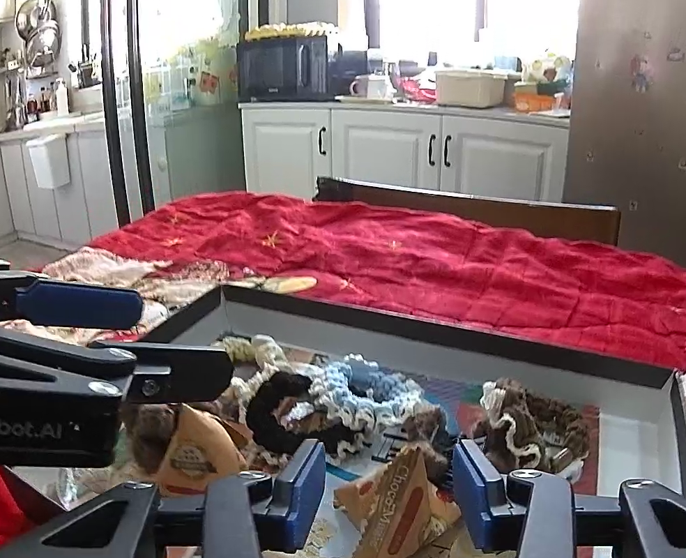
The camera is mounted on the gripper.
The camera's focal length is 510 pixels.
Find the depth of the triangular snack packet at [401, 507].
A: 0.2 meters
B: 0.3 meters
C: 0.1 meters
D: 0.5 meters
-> A
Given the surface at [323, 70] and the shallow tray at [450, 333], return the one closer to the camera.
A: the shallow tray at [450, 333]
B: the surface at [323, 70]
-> A
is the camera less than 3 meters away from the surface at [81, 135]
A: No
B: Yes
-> B
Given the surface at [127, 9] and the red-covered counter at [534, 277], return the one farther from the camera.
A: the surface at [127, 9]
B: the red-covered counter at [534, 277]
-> A
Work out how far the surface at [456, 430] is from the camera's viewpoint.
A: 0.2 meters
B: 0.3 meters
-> B
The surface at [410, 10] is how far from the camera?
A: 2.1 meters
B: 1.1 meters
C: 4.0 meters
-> A
